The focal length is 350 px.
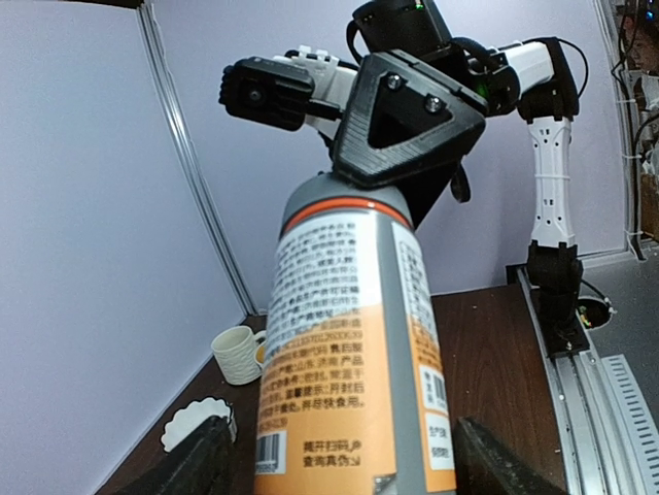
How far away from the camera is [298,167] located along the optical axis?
787 millimetres

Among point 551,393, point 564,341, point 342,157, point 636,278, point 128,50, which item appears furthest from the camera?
point 128,50

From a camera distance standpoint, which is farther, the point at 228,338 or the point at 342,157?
the point at 228,338

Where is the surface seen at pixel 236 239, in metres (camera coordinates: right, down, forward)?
(-0.284, -0.050, 0.929)

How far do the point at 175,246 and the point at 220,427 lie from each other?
0.80 m

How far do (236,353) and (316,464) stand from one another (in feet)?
1.99

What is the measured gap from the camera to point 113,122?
2.127 ft

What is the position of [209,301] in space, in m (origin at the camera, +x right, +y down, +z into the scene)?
(-0.340, 0.114, 0.863)

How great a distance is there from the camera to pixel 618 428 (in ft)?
0.95

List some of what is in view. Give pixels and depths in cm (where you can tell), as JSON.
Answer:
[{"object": "ribbed cup", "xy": [240, 355], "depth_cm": 62.5}, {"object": "fluted dish", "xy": [196, 421]}]

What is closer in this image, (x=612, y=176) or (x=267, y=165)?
(x=612, y=176)

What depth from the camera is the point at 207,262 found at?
0.89 m

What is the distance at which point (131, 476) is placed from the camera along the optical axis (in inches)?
17.81

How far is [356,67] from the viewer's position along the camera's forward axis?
0.624 ft

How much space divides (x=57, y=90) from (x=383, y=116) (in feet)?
2.50

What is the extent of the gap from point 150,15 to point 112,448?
1063mm

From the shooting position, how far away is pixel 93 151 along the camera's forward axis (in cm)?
59.4

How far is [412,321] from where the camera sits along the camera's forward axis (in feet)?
0.28
